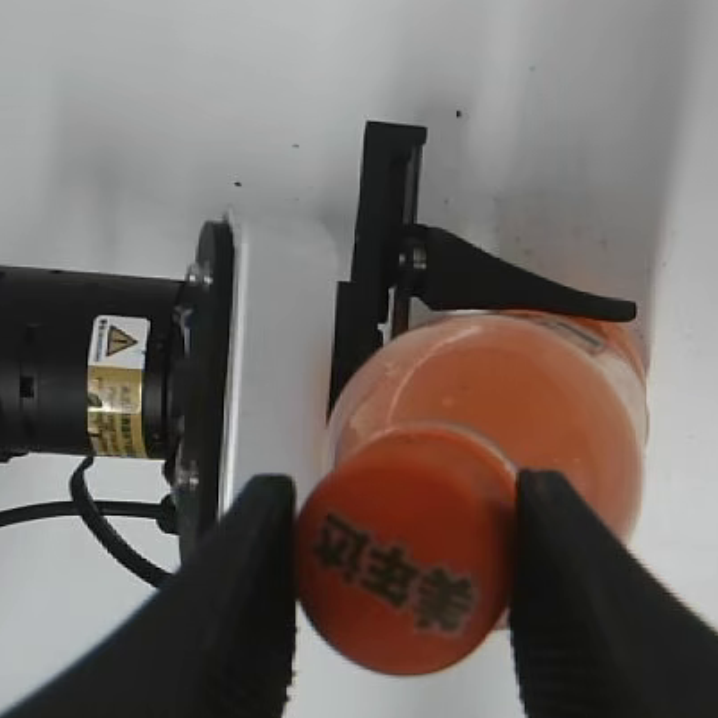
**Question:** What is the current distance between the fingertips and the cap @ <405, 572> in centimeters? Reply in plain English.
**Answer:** Something like 1.6 centimetres.

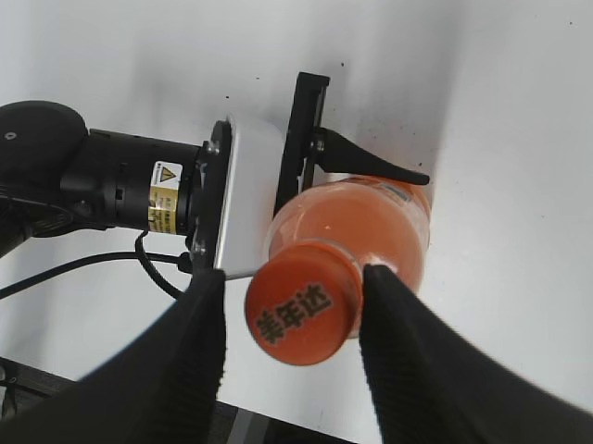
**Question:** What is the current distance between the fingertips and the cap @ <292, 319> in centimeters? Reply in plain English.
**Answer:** Something like 0.9 centimetres.

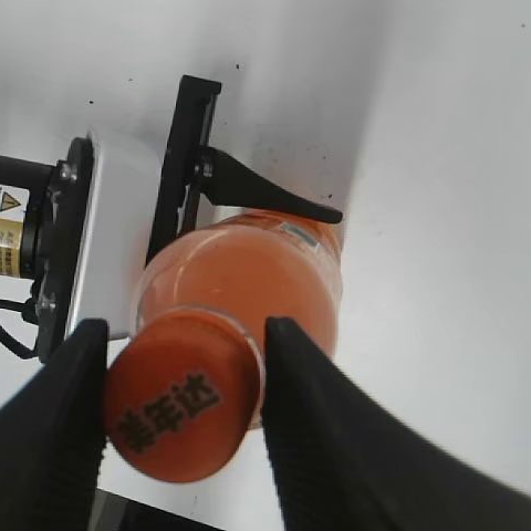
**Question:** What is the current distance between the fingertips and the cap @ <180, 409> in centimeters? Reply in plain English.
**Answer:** Something like 2.1 centimetres.

